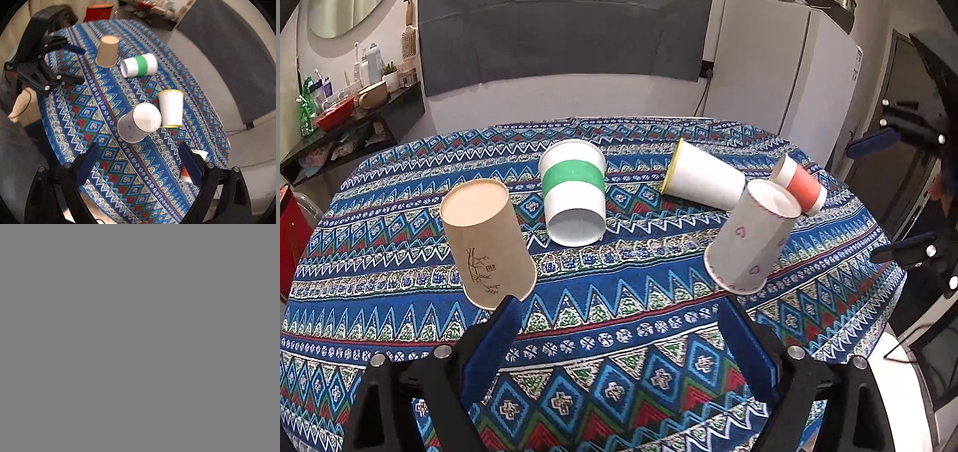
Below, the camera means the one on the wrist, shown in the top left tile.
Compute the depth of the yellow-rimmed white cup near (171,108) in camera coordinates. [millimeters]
256 millimeters
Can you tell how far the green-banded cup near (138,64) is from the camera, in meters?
0.266 meters
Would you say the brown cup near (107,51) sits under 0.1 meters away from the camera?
no
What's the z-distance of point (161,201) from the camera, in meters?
0.214 meters
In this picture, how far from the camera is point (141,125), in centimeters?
17.1 centimeters
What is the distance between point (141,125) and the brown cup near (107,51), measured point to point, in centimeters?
21.7 centimeters
